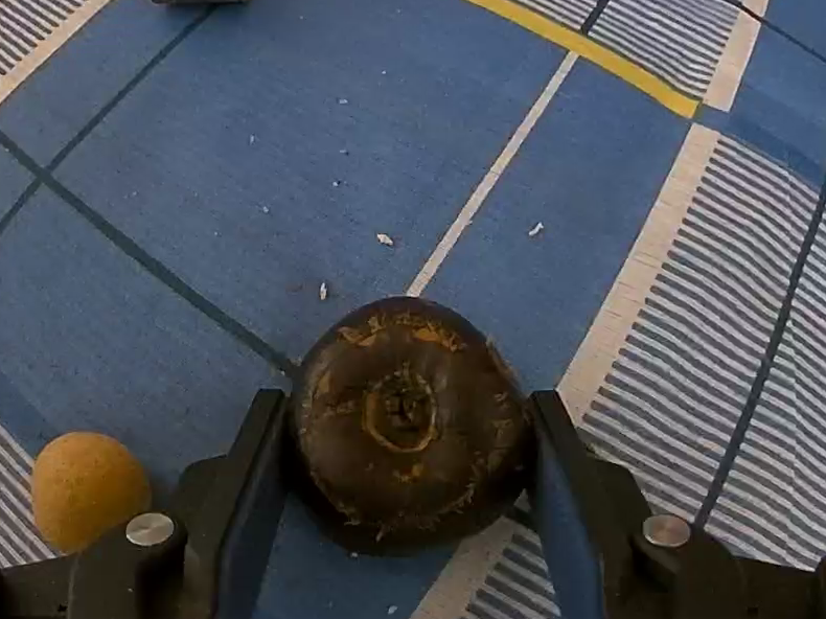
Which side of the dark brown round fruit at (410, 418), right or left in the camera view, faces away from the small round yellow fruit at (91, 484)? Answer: right
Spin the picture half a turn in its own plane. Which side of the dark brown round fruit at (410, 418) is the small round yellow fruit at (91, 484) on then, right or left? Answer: right
